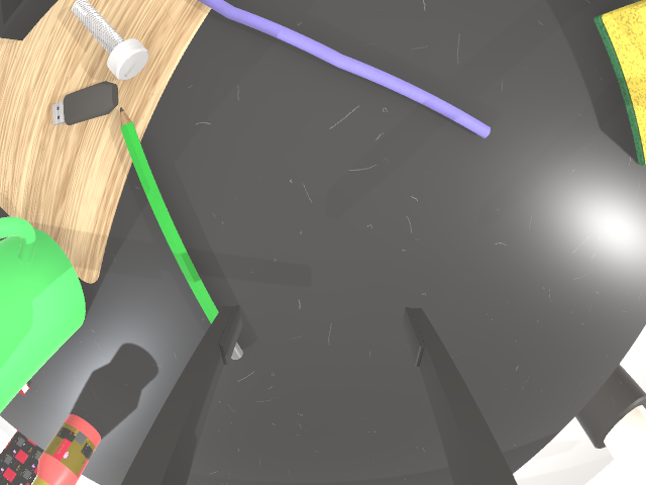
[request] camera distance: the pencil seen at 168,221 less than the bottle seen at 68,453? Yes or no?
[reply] Yes
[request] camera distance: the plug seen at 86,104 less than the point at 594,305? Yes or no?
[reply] Yes
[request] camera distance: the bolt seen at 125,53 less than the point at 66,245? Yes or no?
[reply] Yes
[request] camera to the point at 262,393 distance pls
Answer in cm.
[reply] 18.6 centimeters
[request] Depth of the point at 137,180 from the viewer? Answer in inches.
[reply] 5.5 inches
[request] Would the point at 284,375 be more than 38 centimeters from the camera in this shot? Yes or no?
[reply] No
